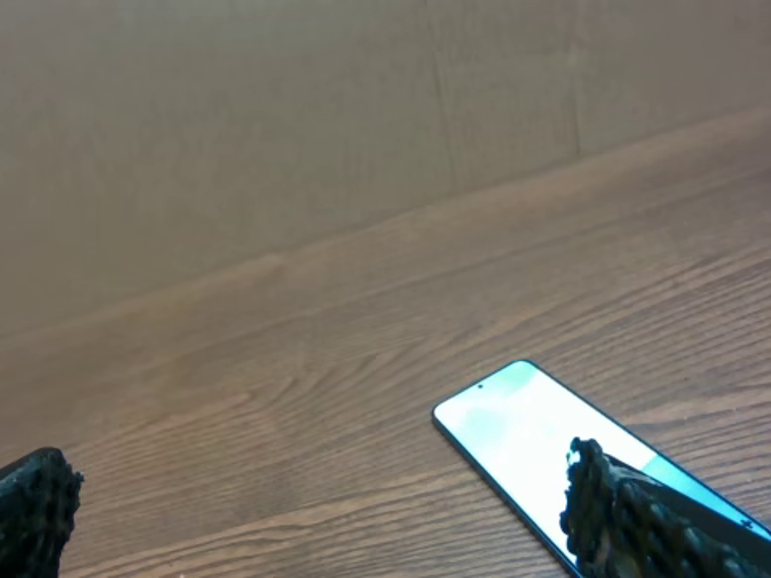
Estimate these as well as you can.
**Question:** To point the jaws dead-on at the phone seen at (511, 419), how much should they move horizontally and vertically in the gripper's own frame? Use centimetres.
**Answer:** Right by 10.8 centimetres; down by 12.8 centimetres.

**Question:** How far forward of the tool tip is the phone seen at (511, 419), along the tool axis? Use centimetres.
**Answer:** Around 16.7 centimetres.

